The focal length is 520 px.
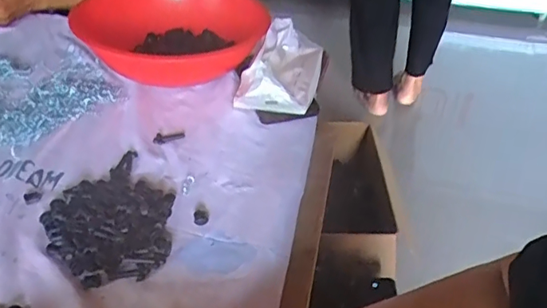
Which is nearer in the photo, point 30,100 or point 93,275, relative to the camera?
point 93,275

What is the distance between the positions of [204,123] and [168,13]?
0.702 feet

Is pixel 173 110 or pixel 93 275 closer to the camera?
pixel 93 275

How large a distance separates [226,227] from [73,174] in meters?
0.177

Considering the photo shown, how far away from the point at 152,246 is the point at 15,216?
14.0 centimetres

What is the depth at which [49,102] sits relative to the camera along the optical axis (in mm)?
624

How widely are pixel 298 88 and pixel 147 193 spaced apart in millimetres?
232

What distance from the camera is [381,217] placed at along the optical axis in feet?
3.449

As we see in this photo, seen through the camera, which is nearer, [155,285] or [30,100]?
[155,285]

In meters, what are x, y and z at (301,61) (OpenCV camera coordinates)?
(0.035, -0.115, 0.649)

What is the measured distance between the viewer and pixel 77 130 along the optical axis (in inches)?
23.32

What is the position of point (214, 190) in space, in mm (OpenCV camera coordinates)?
(-59, 36, 519)

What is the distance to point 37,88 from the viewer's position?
2.125 ft

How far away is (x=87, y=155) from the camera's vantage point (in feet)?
1.834

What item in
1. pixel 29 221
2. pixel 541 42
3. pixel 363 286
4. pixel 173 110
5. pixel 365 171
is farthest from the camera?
pixel 541 42

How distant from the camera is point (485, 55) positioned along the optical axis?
2.589m

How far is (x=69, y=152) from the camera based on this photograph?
0.565 meters

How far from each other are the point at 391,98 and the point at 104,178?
98.9 cm

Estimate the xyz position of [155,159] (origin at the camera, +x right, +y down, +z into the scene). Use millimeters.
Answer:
(-125, 6, 552)

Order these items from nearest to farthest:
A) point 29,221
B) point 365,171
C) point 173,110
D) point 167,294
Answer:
point 167,294 < point 29,221 < point 173,110 < point 365,171

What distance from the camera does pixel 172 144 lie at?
573 millimetres

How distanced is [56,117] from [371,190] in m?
0.619

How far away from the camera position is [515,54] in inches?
90.88
